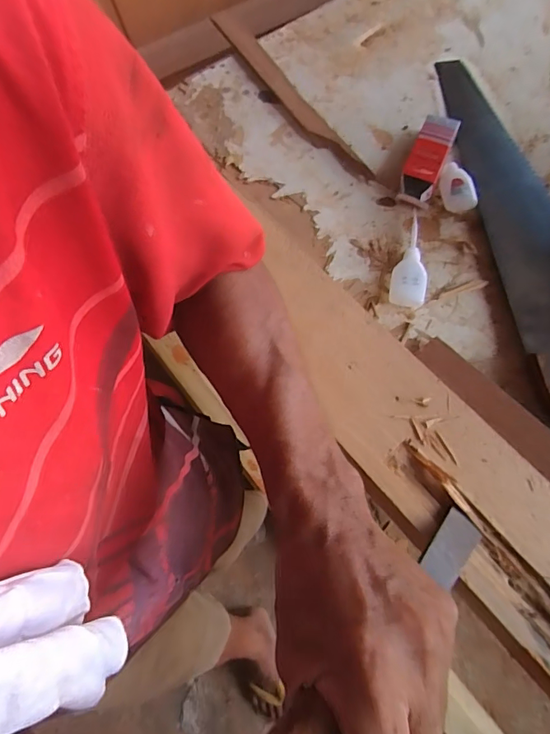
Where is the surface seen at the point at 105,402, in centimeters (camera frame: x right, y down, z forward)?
(-9.2, 1.9, 24.1)

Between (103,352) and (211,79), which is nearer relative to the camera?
(103,352)

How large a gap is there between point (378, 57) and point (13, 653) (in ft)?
2.382

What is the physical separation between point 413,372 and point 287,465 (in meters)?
0.167

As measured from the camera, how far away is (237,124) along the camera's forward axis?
56.4 cm

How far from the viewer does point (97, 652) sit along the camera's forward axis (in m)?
0.196

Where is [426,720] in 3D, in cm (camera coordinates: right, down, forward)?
(6.3, 14.6, 18.7)

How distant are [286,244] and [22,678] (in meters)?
0.371

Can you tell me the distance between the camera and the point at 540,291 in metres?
0.428

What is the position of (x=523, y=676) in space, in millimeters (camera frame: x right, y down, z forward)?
(557, 691, 999)

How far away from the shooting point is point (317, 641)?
0.205 metres

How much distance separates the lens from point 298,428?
0.883 feet

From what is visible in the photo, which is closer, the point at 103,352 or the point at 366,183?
the point at 103,352

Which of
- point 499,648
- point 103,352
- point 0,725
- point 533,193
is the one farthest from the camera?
point 499,648

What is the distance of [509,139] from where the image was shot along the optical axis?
51.1cm

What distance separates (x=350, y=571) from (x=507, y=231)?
41.0 centimetres

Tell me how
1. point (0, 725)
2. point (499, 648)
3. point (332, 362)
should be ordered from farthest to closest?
point (499, 648), point (332, 362), point (0, 725)

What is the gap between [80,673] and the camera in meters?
0.188

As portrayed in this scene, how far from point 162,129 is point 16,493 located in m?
0.166

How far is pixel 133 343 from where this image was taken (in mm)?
246

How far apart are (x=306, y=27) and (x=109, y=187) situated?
0.619 metres

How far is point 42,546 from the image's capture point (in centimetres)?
21.1
